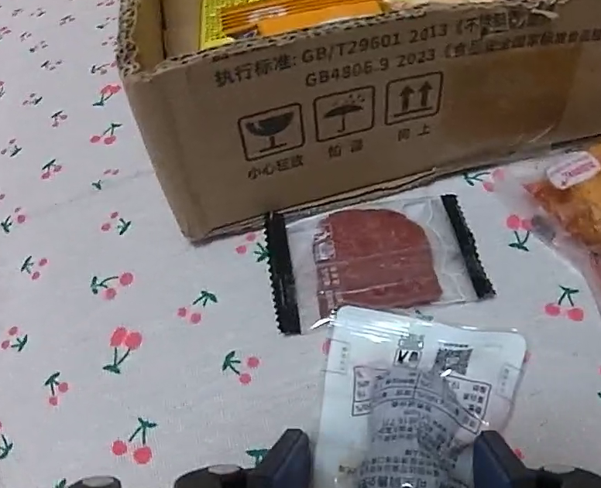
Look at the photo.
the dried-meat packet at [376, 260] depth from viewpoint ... 19.6 centimetres.
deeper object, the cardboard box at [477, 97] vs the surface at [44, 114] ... The surface at [44, 114].
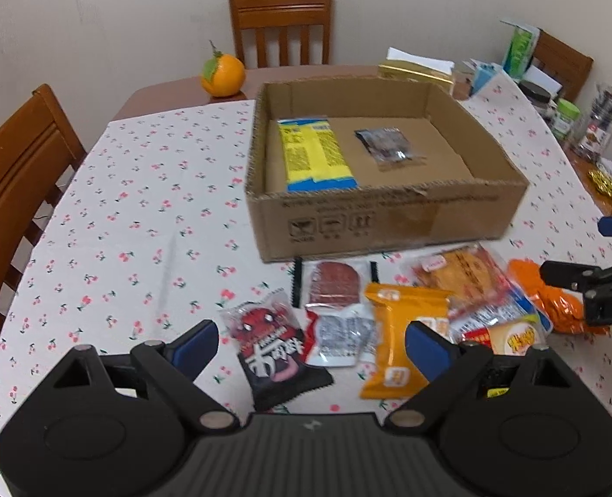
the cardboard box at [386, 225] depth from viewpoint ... 26.2 centimetres.
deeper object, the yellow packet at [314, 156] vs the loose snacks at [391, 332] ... The yellow packet.
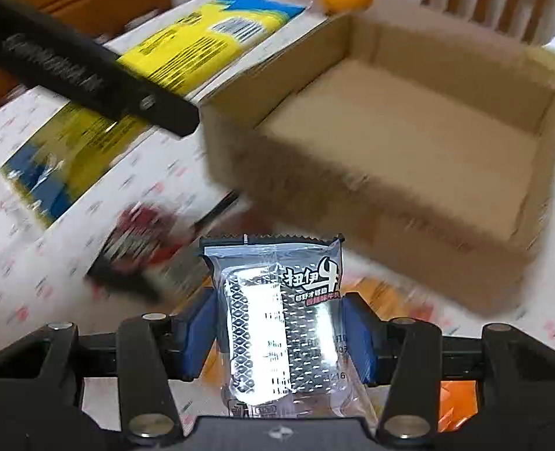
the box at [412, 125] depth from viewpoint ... 39.8 centimetres.
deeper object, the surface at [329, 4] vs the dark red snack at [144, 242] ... The surface at [329, 4].
